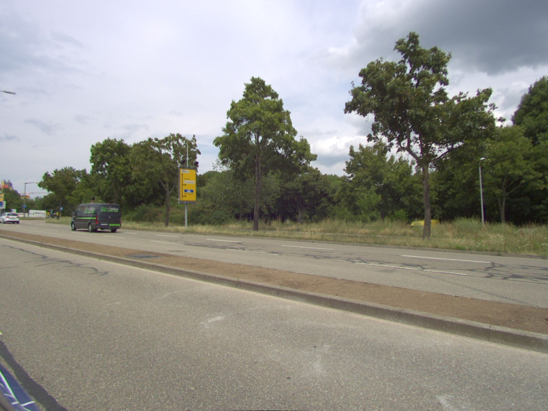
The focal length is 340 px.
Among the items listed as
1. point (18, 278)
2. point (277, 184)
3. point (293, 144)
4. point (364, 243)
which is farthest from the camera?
point (277, 184)

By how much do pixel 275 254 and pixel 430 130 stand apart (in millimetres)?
8622

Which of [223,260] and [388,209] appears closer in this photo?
[223,260]

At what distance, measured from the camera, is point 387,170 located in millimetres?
37250

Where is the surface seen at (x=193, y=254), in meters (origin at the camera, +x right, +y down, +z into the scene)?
(-3.12, 1.85, 13.13)

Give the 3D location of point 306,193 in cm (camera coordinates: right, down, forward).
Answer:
(429, -157, 4510)

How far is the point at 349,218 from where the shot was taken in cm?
5078

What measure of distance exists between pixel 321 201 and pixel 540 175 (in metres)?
24.0

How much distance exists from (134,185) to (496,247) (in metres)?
36.3

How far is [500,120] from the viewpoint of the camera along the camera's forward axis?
52.1ft

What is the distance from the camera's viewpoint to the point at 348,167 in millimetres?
41469

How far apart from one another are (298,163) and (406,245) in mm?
11577

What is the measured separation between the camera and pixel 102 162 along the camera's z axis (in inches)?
1525

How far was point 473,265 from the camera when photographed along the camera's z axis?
11040 mm

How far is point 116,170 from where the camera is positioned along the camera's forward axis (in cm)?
3878

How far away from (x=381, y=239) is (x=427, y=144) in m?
5.67

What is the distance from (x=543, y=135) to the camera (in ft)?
101

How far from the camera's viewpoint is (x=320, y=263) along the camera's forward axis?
10.8 meters

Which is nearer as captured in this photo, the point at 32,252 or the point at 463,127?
the point at 32,252

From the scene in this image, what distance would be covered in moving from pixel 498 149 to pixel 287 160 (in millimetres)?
18237

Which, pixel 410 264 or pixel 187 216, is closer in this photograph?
pixel 410 264

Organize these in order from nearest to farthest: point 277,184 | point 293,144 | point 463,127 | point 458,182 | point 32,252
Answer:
point 32,252, point 463,127, point 293,144, point 458,182, point 277,184

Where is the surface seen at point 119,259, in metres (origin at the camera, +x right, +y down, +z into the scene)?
(-4.67, 1.59, 10.27)
